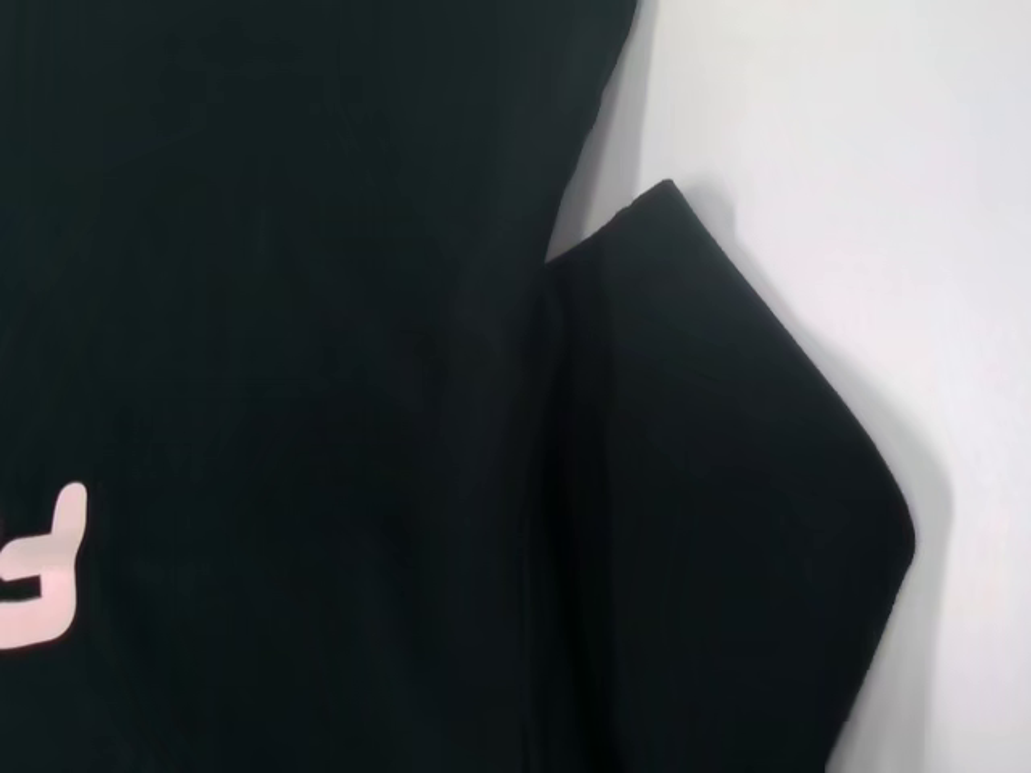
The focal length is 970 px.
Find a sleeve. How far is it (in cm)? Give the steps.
Position in the image: (732, 527)
Opposite edges: (551, 478), (891, 476)
Apparent span = sqrt((891 - 551)^2 + (478 - 476)^2) = 340 px
Actual span ≈ 7.4 cm
Depth = focal length * actual span / apparent span = 970 * 7.4 / 340 = 21.1 cm
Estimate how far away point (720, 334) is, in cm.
22.1
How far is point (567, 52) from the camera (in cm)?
26.9
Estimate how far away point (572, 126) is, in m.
0.26
